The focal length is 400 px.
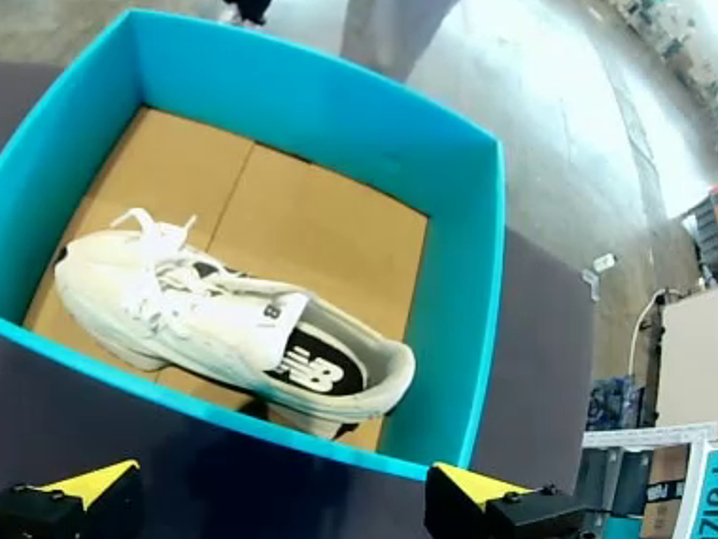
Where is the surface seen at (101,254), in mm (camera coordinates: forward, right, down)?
(251, -189, -17)

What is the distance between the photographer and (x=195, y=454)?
289mm

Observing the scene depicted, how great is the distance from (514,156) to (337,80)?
5.959 feet

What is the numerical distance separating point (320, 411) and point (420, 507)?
7.29 inches

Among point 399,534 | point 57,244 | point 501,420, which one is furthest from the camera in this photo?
point 501,420

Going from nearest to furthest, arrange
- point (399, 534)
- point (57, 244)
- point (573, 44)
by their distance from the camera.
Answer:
point (57, 244)
point (399, 534)
point (573, 44)

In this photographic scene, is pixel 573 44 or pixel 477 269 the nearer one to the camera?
pixel 477 269

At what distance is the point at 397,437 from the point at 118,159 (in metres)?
0.388

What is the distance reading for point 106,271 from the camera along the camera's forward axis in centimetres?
24.5

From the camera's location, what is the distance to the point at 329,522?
0.308 m

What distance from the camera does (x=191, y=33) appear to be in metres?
0.294

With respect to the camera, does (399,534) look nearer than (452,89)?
Yes

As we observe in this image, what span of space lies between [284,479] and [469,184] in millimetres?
325

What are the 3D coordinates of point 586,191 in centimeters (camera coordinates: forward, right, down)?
(208.2, 137.6, -49.8)

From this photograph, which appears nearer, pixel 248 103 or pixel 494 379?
pixel 248 103

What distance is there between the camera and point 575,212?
194.5cm

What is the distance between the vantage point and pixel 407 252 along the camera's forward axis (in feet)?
1.411

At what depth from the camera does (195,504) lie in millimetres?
273

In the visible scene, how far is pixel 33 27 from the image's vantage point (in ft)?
3.987

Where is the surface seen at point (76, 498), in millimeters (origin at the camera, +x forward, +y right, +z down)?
(59, -59, 48)

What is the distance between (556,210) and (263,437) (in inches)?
80.24

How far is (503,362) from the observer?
17.30 inches

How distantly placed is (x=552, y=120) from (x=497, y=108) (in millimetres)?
532
